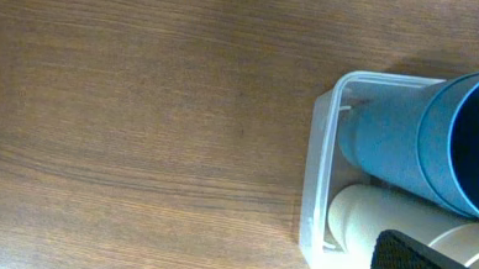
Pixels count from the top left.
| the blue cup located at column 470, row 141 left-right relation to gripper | Right. |
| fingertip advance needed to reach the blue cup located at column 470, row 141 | 17 centimeters. |
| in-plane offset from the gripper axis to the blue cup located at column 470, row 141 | Right by 20 centimeters, then down by 7 centimeters. |
